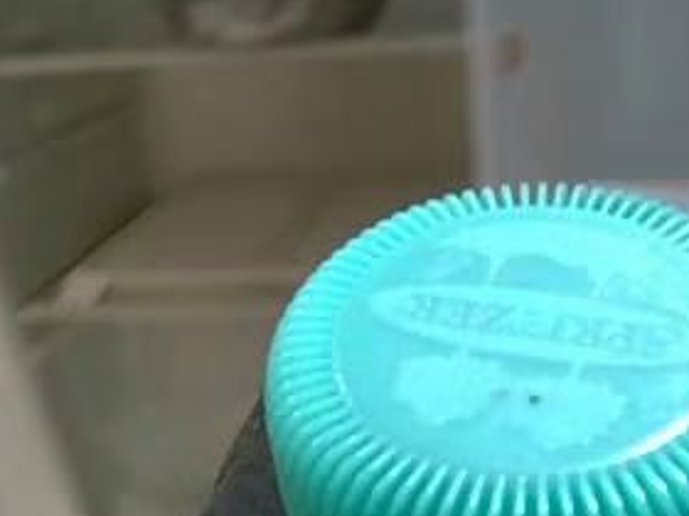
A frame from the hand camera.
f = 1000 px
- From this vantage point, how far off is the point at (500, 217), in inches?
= 2.8
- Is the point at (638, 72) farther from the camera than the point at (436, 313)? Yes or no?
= yes
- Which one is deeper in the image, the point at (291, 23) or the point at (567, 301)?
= point at (291, 23)
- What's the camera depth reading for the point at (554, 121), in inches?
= 16.4
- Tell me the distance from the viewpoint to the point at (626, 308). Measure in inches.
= 2.5
